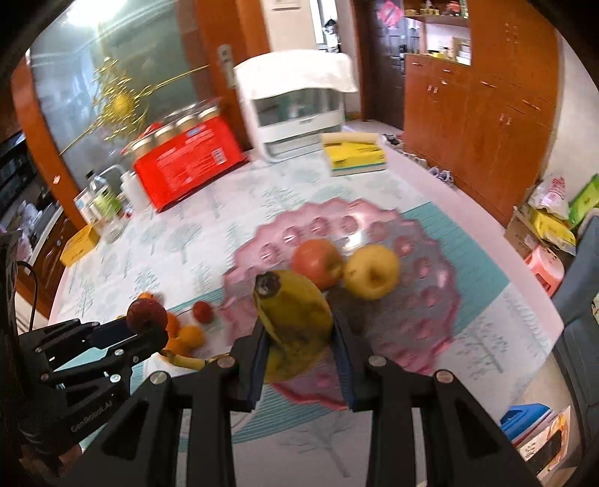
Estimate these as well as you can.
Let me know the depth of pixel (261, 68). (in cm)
38.9

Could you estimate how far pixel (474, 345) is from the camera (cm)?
22.4

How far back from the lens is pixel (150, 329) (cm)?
14.2

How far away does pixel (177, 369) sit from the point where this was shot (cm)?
26.4

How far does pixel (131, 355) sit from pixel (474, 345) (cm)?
36.8

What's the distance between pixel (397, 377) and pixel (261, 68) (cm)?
59.0

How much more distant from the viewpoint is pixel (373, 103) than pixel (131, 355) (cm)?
253.4

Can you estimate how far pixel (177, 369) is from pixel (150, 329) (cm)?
17.2

